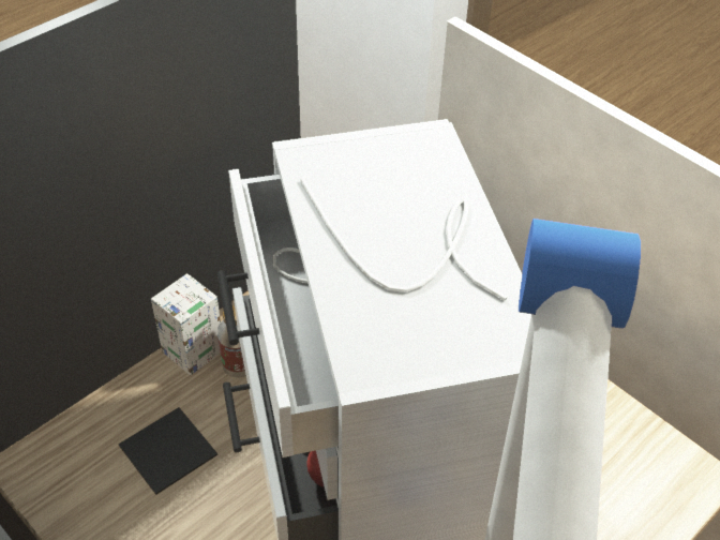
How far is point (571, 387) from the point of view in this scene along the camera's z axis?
0.69 meters

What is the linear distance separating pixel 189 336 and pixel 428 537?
0.49m

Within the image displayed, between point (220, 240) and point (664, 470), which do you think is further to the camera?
point (220, 240)

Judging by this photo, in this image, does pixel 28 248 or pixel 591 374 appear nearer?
pixel 591 374

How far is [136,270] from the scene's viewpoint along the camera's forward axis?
1757 mm

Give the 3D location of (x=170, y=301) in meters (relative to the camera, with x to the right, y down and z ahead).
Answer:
(-0.286, 0.048, 1.457)

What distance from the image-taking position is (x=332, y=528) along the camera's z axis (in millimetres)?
1178

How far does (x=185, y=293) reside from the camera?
1.47 m

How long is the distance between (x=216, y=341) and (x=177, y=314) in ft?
0.37

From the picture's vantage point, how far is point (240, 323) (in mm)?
1321

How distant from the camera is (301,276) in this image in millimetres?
1206

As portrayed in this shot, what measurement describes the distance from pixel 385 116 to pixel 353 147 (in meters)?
1.71

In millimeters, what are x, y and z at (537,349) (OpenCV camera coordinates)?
(132, 59, 715)

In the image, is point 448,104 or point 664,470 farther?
point 448,104

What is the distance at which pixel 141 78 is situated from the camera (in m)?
1.51

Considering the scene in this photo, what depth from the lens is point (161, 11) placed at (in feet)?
4.80

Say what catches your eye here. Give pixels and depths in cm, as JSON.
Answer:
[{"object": "tile", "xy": [167, 450], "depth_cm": 142.8}, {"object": "box", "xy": [188, 324], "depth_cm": 144.6}]

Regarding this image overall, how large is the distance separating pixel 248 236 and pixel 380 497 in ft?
1.11
